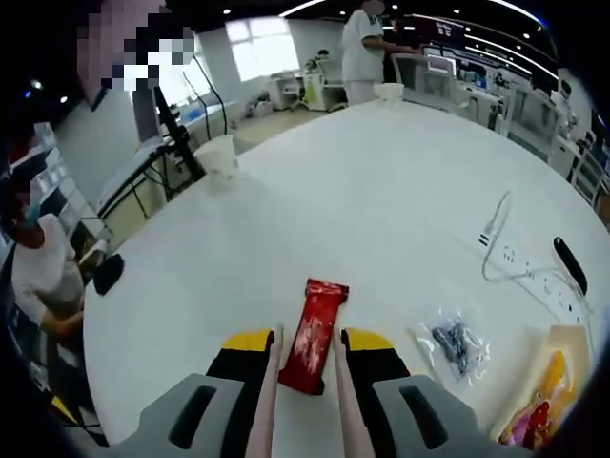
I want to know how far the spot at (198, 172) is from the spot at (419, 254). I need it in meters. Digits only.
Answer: 0.702
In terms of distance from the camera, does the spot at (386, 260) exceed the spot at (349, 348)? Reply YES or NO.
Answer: YES
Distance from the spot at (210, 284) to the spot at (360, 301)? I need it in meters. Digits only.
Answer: 0.163
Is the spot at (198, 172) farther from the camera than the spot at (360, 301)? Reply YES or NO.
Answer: YES
